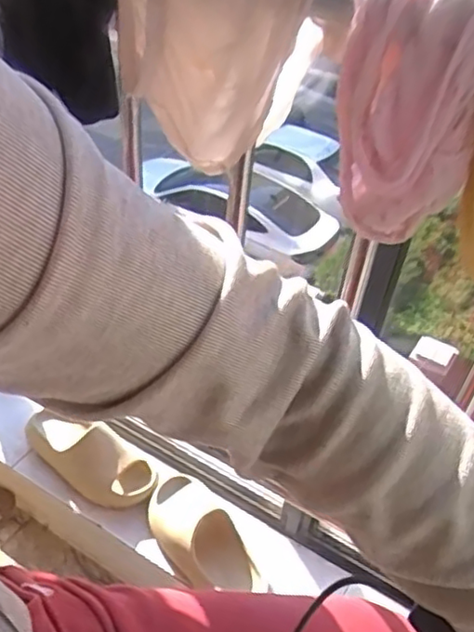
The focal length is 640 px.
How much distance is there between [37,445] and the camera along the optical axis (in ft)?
3.649

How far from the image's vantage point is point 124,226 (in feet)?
0.808

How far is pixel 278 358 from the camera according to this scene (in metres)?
0.294

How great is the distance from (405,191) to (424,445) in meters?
0.258

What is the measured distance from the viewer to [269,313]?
0.287 meters

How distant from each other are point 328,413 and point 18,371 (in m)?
0.140

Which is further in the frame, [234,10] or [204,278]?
[234,10]

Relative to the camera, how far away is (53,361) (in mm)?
259

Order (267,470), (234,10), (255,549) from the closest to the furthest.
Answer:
(267,470) < (234,10) < (255,549)

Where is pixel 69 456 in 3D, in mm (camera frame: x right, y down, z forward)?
(-293, 246, 1088)

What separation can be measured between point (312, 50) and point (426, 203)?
0.171m

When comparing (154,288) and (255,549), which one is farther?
(255,549)

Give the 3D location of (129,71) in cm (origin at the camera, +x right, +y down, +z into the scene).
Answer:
(-10.1, -22.8, 62.4)

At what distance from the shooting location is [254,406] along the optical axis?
11.58 inches

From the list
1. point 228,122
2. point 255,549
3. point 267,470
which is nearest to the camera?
point 267,470

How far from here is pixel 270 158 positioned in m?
0.690

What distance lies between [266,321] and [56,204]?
0.344ft

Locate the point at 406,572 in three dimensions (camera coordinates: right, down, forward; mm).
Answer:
(84, 127, 310)

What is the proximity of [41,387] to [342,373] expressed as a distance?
137 mm

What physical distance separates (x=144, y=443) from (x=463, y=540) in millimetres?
923

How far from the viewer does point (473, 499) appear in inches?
11.56

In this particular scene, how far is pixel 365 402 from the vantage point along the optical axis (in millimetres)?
298
